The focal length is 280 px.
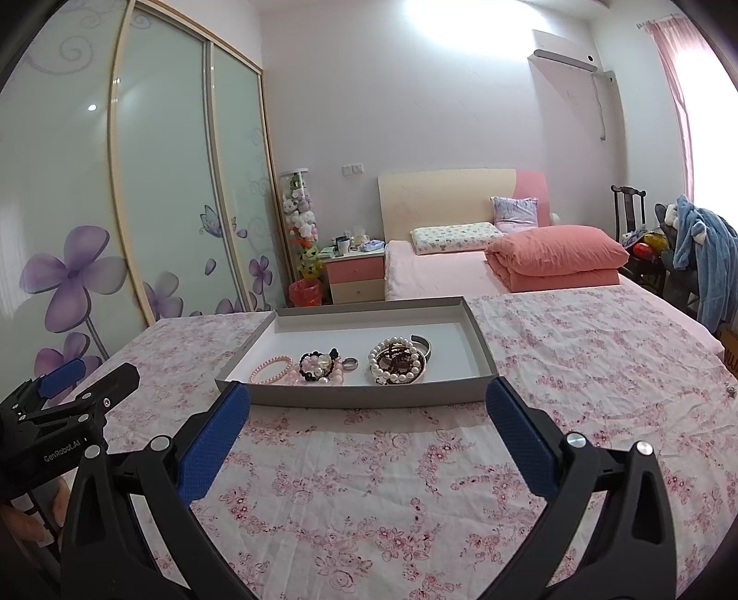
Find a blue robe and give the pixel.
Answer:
(705, 249)

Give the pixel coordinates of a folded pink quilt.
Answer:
[553,258]

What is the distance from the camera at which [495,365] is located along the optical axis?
0.888 feet

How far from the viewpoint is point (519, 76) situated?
1.69 metres

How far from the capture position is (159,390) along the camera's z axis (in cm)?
34.0

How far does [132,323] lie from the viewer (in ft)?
2.60

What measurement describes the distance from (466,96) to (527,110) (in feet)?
1.94

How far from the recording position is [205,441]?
0.07 m

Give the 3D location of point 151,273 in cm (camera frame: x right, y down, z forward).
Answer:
(-92.4, -10.9, 95.1)

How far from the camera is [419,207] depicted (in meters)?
2.20

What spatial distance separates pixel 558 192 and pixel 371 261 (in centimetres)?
186.2

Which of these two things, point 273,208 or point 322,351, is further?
point 273,208

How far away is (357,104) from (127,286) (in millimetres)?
2125

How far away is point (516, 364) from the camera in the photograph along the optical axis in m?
0.31

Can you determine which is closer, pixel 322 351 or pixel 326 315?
pixel 322 351

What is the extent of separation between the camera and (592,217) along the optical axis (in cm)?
208.7

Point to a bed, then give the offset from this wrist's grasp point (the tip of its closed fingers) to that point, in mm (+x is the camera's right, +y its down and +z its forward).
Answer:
[438,273], offset (389, -184, 1417)

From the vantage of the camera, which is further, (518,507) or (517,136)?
(517,136)

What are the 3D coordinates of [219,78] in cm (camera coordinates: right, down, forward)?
(-99.1, -147.4, 126.4)

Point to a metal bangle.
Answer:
[423,343]

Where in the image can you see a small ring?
[350,364]

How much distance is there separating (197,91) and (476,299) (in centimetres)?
182.5

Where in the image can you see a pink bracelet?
(271, 368)
